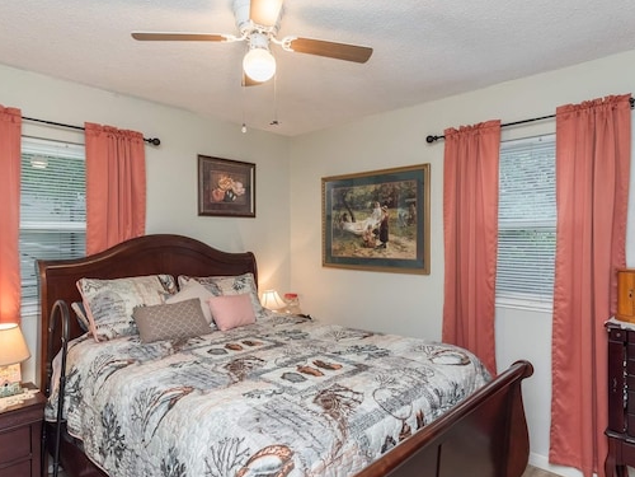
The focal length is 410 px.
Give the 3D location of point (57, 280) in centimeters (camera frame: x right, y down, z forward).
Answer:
(-175, 28, 275)

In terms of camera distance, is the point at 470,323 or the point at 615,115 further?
the point at 470,323

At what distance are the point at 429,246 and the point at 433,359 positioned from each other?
136cm

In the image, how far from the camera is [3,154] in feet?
8.57

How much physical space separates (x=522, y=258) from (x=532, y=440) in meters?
1.29

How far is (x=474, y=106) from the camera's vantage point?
3214mm

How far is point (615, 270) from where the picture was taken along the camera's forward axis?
248 centimetres

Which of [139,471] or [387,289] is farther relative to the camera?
[387,289]

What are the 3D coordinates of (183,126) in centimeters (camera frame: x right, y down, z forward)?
(-118, -98, 364)

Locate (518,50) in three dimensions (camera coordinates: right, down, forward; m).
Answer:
(1.21, -1.13, 2.52)

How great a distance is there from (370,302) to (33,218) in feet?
9.10

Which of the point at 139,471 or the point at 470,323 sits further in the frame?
the point at 470,323

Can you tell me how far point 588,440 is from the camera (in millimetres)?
2569

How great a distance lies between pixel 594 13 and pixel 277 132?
116 inches

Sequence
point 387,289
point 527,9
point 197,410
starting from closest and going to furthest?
point 197,410 < point 527,9 < point 387,289

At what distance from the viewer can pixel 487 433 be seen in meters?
2.02

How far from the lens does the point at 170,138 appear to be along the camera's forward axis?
11.6 feet

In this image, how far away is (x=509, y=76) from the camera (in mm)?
2949

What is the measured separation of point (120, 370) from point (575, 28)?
3.02 metres

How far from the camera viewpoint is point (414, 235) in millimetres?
3532

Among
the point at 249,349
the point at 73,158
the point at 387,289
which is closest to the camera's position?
the point at 249,349

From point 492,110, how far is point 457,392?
2124 mm

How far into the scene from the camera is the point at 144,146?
131 inches
